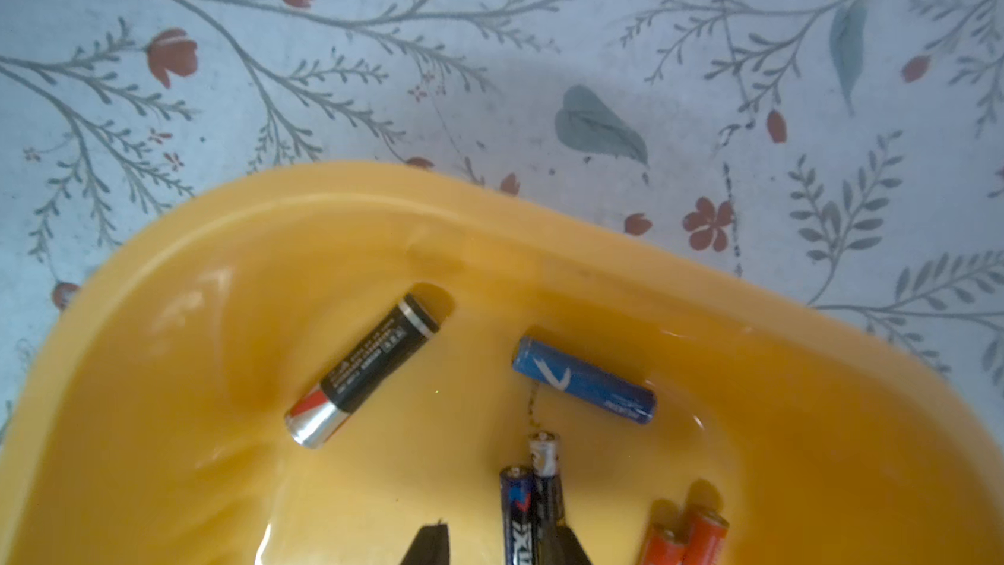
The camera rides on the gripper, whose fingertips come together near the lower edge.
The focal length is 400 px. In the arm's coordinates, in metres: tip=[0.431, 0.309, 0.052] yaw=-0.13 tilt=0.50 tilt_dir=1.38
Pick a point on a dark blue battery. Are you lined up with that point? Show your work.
Dark blue battery: pixel (519, 548)
Going straight down, the gripper lands at: (493, 499)
Error right in the image: about 0.007 m
Error up in the image: about -0.009 m
Image right, in the arm's axes = (cos(yaw), sin(yaw)) = (cos(-0.13), sin(-0.13)) = (0.992, -0.130)
Image up, in the arm's axes = (-sin(yaw), cos(yaw)) = (0.130, 0.992)
Move = error right * image right + error up * image up = 0.007 * (0.992, -0.130) + (-0.009) * (0.130, 0.992) = (0.006, -0.010) m
Target = tip + move = (0.431, 0.309) + (0.006, -0.010) = (0.437, 0.299) m
Distance to move = sqrt(0.006^2 + (-0.010)^2) = 0.012 m
Lined up (within 0.02 m)? 0.012 < 0.02, so yes
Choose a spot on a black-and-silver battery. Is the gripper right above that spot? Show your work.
Black-and-silver battery: pixel (361, 369)
Going straight down, the gripper lands at: (493, 499)
Error right in the image: about -0.038 m
Error up in the image: about 0.039 m
Image right, in the arm's axes = (cos(yaw), sin(yaw)) = (cos(-0.13), sin(-0.13)) = (0.992, -0.130)
Image up, in the arm's axes = (-sin(yaw), cos(yaw)) = (0.130, 0.992)
Move = error right * image right + error up * image up = -0.038 * (0.992, -0.130) + 0.039 * (0.130, 0.992) = (-0.033, 0.044) m
Target = tip + move = (0.431, 0.309) + (-0.033, 0.044) = (0.398, 0.353) m
Distance to move = sqrt((-0.033)^2 + 0.044^2) = 0.055 m
Lined up (within 0.02 m)? 0.055 >= 0.02, so no
